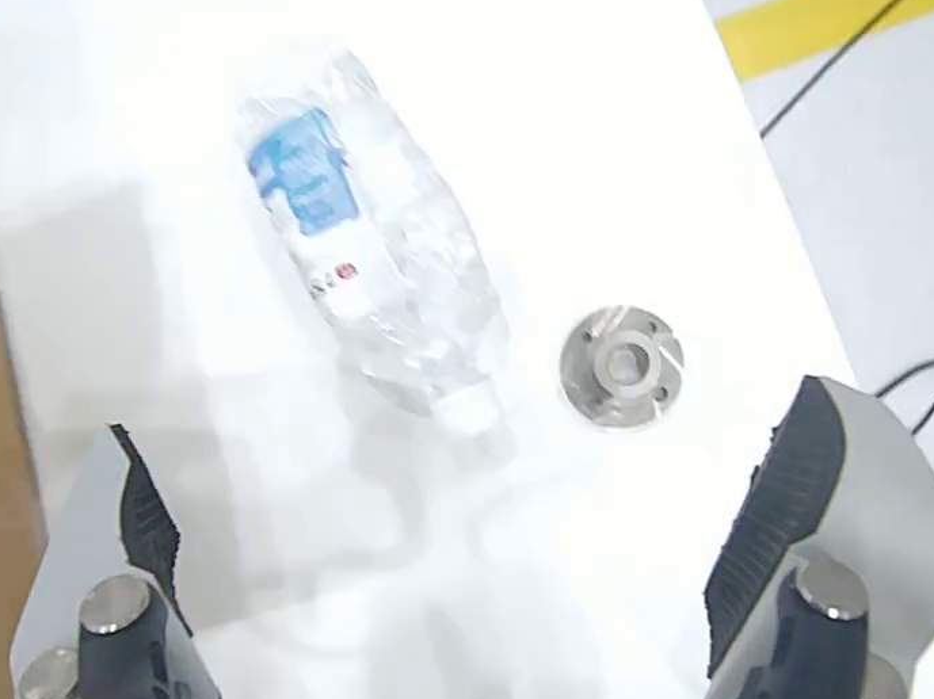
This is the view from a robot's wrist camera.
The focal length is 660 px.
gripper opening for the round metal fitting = 6 centimetres.
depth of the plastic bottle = 27 centimetres.
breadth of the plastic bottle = 8 centimetres.
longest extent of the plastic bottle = 22 centimetres.
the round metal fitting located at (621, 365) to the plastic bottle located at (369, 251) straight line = 13 centimetres.
